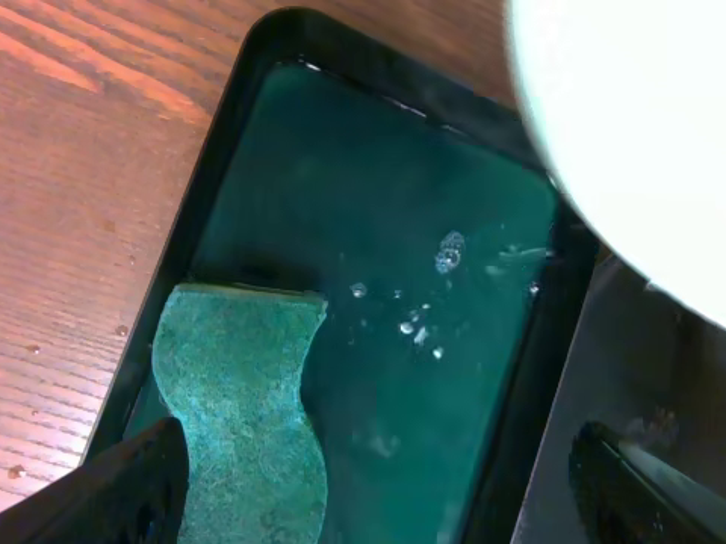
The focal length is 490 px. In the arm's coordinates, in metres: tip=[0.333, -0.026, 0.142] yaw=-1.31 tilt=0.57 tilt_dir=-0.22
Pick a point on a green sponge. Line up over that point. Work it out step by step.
Green sponge: pixel (233, 337)
Spot straight below the gripper: (297, 360)
Gap right in the picture ~ -0.027 m
Gap up in the picture ~ 0.010 m
Picture right, in the arm's axes = (cos(yaw), sin(yaw)) = (cos(-1.31), sin(-1.31)) = (0.258, -0.966)
Picture up, in the arm's axes = (-sin(yaw), cos(yaw)) = (0.966, 0.258)
Move = gap right * picture right + gap up * picture up = -0.027 * (0.258, -0.966) + 0.010 * (0.966, 0.258) = (0.003, 0.029) m
Target = tip + move = (0.333, -0.026) + (0.003, 0.029) = (0.336, 0.003) m
Length of the move = sqrt(0.003**2 + 0.029**2) = 0.029 m
Already lined up (within 0.02 m)? 0.029 >= 0.02, so no
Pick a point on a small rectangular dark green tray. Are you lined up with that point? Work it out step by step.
Small rectangular dark green tray: pixel (318, 70)
Spot straight below the gripper: (297, 360)
Gap right in the picture ~ 0.010 m
Gap up in the picture ~ 0.140 m
Picture right, in the arm's axes = (cos(yaw), sin(yaw)) = (cos(-1.31), sin(-1.31)) = (0.258, -0.966)
Picture up, in the arm's axes = (-sin(yaw), cos(yaw)) = (0.966, 0.258)
Move = gap right * picture right + gap up * picture up = 0.010 * (0.258, -0.966) + 0.140 * (0.966, 0.258) = (0.138, 0.026) m
Target = tip + move = (0.333, -0.026) + (0.138, 0.026) = (0.471, 0.000) m
Length of the move = sqrt(0.138**2 + 0.026**2) = 0.140 m
Lined up (within 0.02 m)? 0.140 >= 0.02, so no
